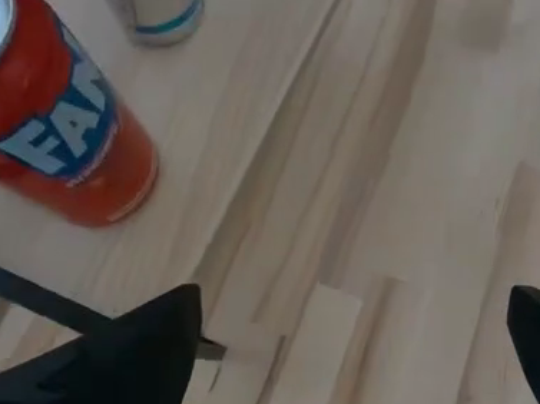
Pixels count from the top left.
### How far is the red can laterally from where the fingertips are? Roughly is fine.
Roughly 11 centimetres left.

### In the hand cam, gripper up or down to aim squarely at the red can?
Go up to aim at the red can.

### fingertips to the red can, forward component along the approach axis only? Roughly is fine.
That'd be 5 centimetres.

